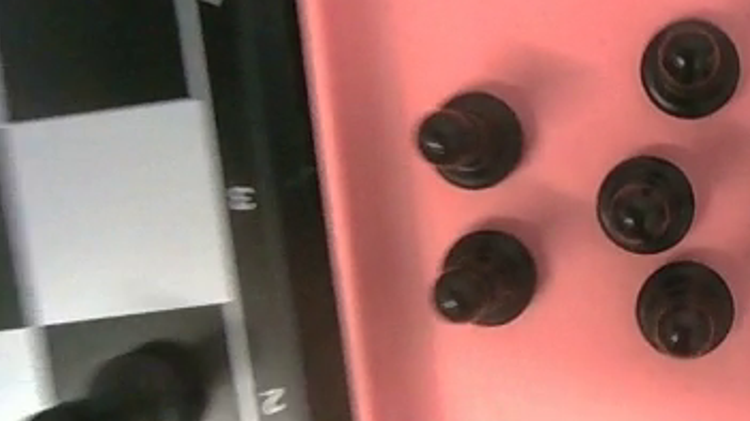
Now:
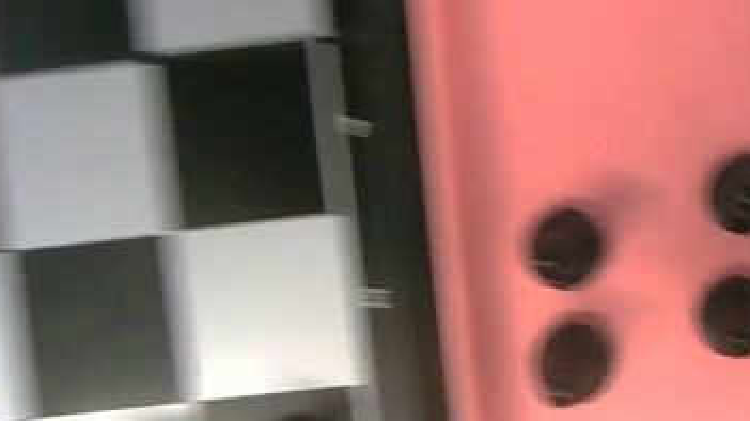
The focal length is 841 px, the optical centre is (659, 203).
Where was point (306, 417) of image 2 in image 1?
[170, 344]
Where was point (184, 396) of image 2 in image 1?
[26, 321]
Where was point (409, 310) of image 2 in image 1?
[275, 211]
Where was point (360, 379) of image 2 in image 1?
[228, 295]
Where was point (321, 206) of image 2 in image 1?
[184, 90]
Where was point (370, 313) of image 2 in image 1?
[232, 216]
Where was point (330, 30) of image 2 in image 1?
out of view
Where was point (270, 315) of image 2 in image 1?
[120, 222]
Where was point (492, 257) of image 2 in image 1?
[389, 153]
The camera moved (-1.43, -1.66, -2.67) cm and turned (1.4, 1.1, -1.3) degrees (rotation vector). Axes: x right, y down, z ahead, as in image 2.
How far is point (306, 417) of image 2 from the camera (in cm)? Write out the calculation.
In image 1: (170, 344)
Lens distortion: small
With the camera's turn undone = (170, 344) rotated by (-1.4, -1.1, 1.3) degrees = (143, 355)
Parallax in x = 143 − 306 = -163 px
Pixels from centre = 143 − 659 = -516 px
Depth = (focal length × move right − pixels from centre × move ahead) / parallax = (841 × (-1.43) − (-516) × (-2.67)) / (-163) = (-1202.63 − 1377.72) / (-163) = -2580.35 / (-163) = 15.8 cm
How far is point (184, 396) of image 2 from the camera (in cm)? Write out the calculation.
In image 1: (26, 321)
Lens distortion: too large to triangulate
Estimated depth ≈ 15.4 cm
